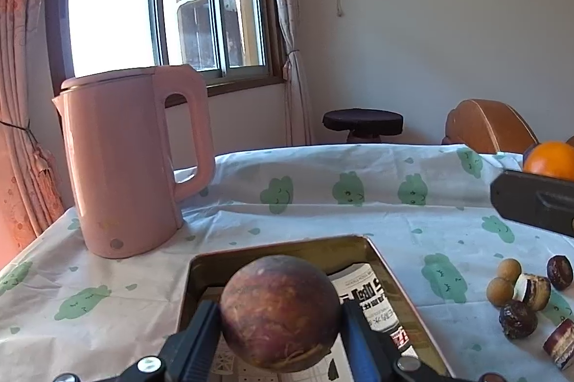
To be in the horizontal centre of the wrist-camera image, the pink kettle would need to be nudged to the right.
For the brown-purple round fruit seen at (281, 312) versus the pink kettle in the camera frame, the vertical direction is down.
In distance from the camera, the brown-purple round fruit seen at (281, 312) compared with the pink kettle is closer.
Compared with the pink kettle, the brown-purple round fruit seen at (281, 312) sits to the right in the photo.
